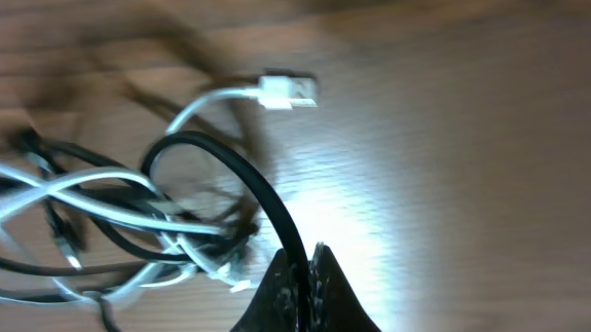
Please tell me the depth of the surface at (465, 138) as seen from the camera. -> 0.167 meters
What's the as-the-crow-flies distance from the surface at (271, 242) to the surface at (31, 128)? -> 0.156 meters
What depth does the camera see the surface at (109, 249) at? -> 0.219 meters
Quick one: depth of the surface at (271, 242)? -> 0.203 meters
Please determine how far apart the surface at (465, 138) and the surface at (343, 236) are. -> 0.085 meters
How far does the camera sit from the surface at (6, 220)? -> 0.221 meters
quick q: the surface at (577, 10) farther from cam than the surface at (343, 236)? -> no
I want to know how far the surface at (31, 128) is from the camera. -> 0.193 meters
